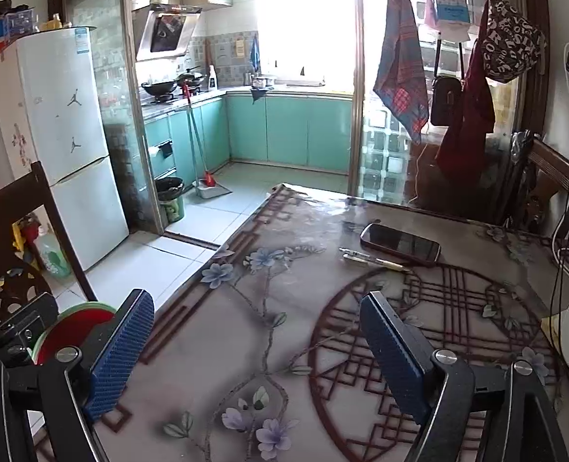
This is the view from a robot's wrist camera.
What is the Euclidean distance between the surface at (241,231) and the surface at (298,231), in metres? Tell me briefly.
0.123 m
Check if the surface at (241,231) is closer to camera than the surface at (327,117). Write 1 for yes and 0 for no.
1
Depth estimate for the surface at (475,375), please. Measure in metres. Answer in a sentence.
It's 0.073 m away.
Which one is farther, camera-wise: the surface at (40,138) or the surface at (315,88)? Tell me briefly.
The surface at (315,88), I'd say.
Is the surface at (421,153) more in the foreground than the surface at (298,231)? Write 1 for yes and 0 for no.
0
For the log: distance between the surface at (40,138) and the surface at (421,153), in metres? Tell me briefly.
1.806 m or so.
